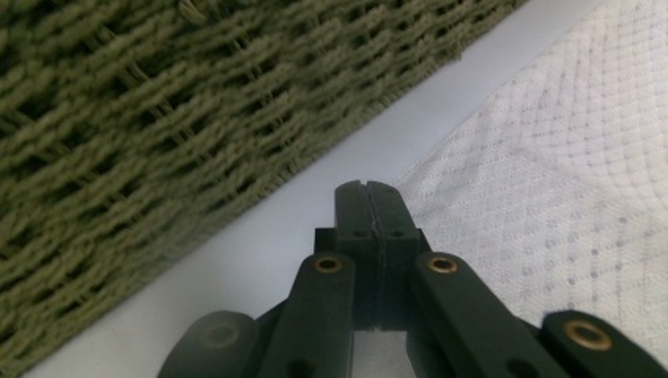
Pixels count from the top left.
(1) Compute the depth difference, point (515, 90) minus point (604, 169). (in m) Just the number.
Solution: 0.028
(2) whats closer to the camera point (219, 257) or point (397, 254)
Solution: point (397, 254)
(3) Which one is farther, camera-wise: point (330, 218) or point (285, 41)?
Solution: point (330, 218)
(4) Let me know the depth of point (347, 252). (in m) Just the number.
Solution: 0.077
